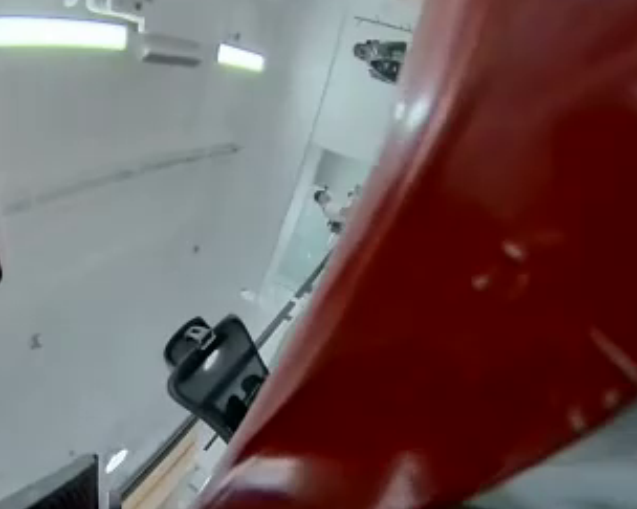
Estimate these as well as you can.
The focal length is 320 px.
Question: From where the camera sits, does pixel (84,269) lie nearer than pixel (340,99)?
Answer: yes

Question: Which object, pixel (49,334) or pixel (11,107), has more distance to the camera?
Answer: pixel (49,334)

Question: Camera-to-pixel (200,53) range (feet)? Digits only.
Answer: 9.7

Question: Is pixel (110,164) out past 7 feet from the camera?
Answer: yes

Question: What's the depth to pixel (40,279) (feet)? Digits only.
Answer: 7.9

Question: So how far is pixel (110,164) from pixel (340,99) (feet)? Digits only.
Answer: 11.5

Question: Length of the straight line joining pixel (40,279) and pixel (11,107) (feet)? Digits only.
Answer: 5.8

